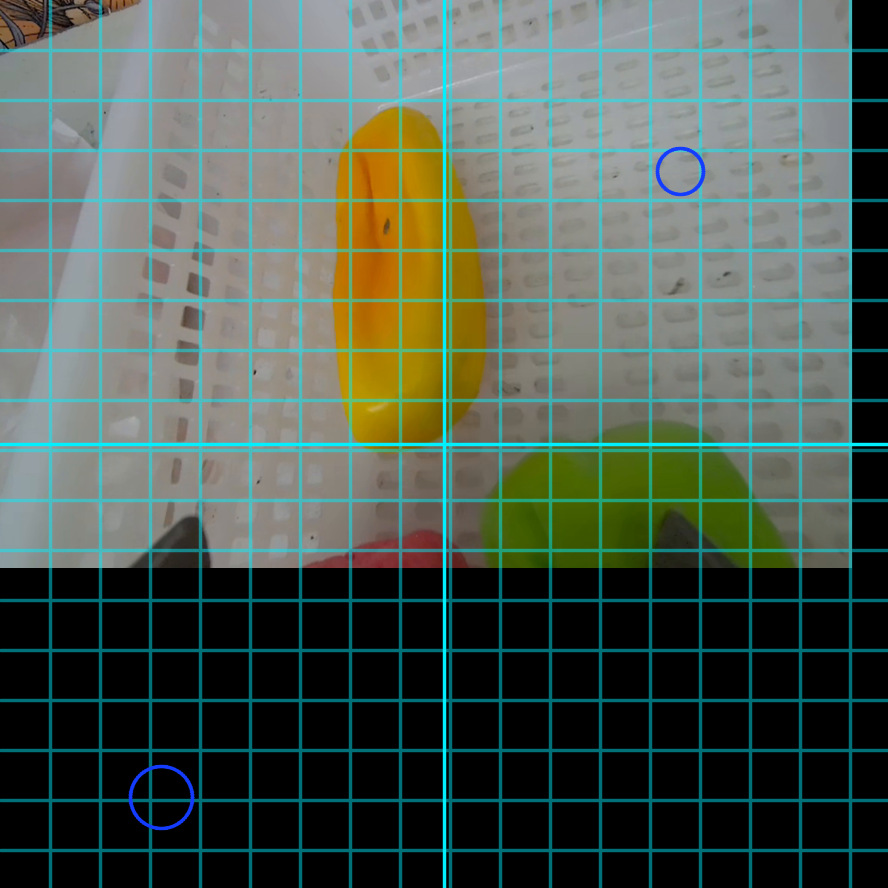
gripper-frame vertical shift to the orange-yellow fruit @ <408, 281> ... Up 0.3 inches.
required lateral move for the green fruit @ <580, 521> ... Right.
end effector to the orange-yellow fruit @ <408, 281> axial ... 3.1 inches.
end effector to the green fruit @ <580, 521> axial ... 0.5 inches.
